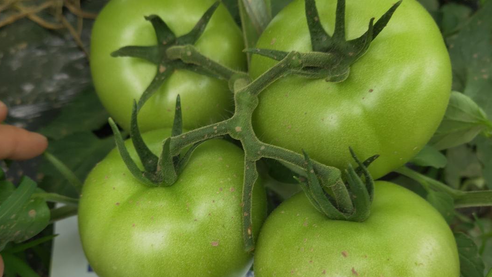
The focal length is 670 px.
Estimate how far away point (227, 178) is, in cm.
27.7
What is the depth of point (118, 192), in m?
0.28
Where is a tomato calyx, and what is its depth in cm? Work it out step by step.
Location: (329, 46)
Endpoints: (290, 69), (401, 2)
Apparent span = sqrt((401 - 290)**2 + (69 - 2)**2) = 130 px
Actual span ~ 4.8 cm
Distance = focal length * actual span / apparent span = 670 * 4.8 / 130 = 24.7 cm
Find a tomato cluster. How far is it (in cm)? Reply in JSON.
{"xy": [297, 241], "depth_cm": 25.8}
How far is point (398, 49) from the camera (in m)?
0.25
